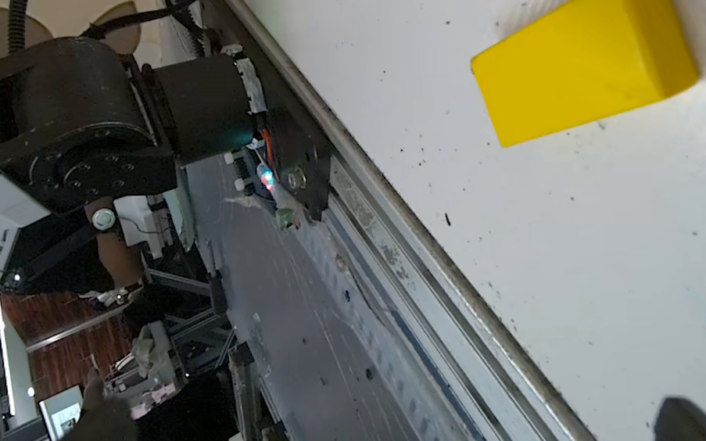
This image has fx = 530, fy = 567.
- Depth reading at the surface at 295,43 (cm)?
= 27
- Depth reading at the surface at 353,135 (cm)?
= 25
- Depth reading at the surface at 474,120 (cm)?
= 17
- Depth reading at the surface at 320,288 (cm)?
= 38
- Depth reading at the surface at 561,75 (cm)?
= 12
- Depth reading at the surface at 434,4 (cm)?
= 17
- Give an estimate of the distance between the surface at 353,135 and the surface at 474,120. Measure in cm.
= 9
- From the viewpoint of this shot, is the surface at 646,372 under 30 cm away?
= yep
